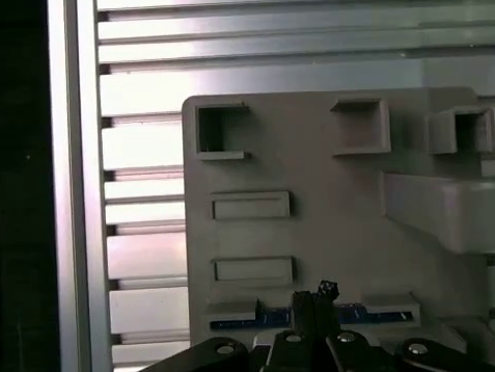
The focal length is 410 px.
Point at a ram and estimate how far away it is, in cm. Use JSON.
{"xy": [372, 314], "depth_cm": 27.2}
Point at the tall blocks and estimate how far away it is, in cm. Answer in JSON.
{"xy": [444, 209], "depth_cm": 16.7}
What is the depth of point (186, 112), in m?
0.30
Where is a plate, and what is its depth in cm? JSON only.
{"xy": [299, 153], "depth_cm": 29.7}
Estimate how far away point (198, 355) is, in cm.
10.2
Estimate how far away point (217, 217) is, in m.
0.29
